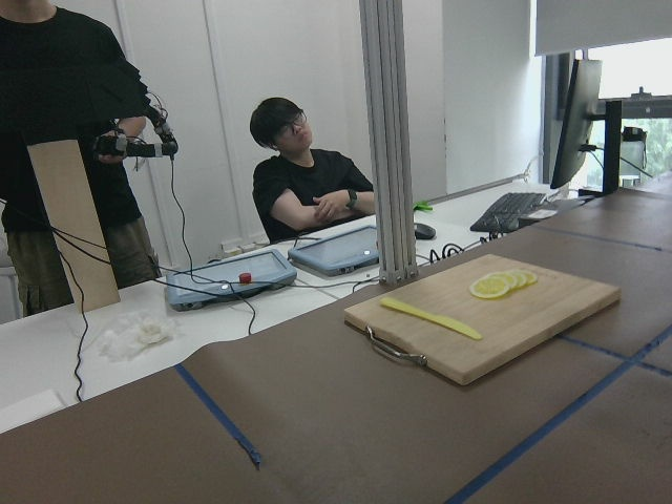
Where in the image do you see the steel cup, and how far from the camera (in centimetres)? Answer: I can't tell, because I don't see any steel cup.
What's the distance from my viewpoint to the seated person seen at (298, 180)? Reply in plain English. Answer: From the lens, the seated person seen at (298, 180) is about 189.9 cm away.
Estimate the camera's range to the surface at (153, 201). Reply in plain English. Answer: The depth of the surface at (153, 201) is 244.5 cm.
